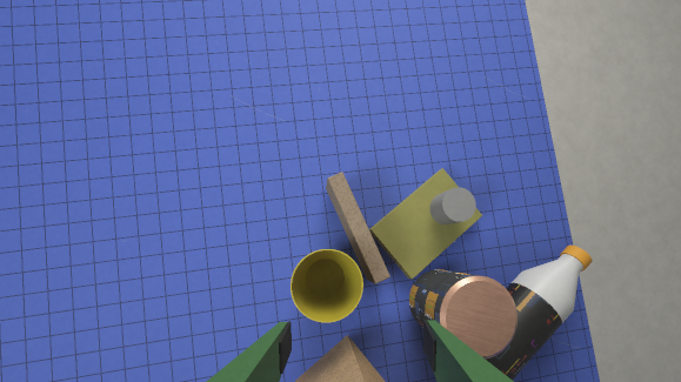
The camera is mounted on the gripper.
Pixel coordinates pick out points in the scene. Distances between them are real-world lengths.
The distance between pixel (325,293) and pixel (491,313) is 17.8 cm.
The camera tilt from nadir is 11 deg.
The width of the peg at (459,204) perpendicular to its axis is 3.8 cm.
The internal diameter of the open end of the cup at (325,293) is 6.5 cm.
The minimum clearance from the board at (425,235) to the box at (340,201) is 0.9 cm.
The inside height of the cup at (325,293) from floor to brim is 7.9 cm.
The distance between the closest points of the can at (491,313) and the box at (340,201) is 4.2 cm.
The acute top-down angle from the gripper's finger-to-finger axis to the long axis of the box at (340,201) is 66 deg.
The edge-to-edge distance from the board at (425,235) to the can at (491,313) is 0.7 cm.
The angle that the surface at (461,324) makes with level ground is 0 deg.
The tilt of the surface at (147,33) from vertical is 90 deg.
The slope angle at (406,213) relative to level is 0 deg.
